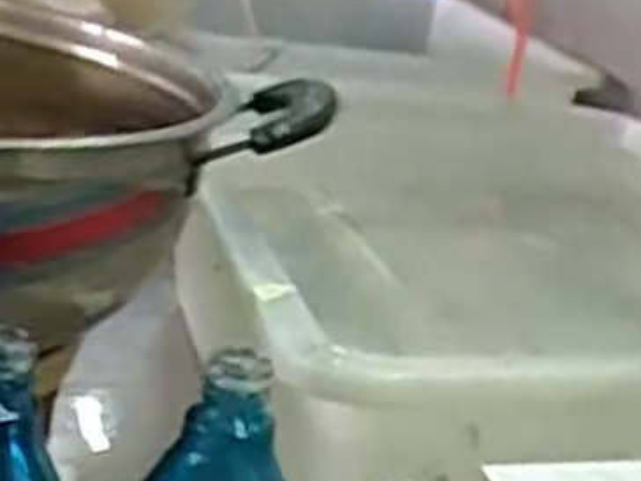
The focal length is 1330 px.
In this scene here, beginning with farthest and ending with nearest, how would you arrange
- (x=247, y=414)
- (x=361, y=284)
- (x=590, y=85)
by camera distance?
1. (x=590, y=85)
2. (x=361, y=284)
3. (x=247, y=414)

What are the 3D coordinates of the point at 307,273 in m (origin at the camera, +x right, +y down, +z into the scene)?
(-0.007, 0.018, 0.724)

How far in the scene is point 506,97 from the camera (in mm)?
1042

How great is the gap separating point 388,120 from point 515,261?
0.976 feet

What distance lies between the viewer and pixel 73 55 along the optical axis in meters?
0.771

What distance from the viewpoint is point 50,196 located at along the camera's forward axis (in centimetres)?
50.3

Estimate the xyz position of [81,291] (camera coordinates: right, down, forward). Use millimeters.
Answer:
(-94, 20, 538)

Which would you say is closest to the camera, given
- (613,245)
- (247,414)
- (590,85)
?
(247,414)

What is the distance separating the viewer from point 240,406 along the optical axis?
44.7cm

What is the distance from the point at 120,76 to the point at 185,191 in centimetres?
21.8

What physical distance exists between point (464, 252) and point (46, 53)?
0.265 metres

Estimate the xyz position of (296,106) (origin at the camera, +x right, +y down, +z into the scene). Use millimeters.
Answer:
(-11, -64, 639)

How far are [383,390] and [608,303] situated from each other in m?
0.410

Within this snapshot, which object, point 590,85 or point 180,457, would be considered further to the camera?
point 590,85

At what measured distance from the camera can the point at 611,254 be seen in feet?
2.875

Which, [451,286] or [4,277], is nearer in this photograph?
[4,277]

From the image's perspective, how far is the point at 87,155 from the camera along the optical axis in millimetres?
513

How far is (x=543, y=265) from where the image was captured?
32.27 inches

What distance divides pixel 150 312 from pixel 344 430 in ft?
1.230

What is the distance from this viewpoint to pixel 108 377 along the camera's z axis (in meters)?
0.901

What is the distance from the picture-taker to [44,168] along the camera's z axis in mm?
493
